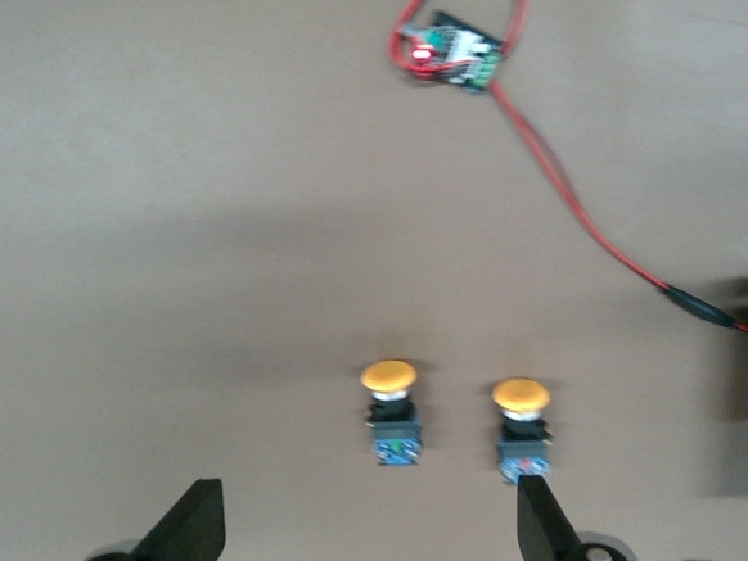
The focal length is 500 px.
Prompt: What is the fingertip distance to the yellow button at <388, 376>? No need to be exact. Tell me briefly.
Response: 207 mm away.

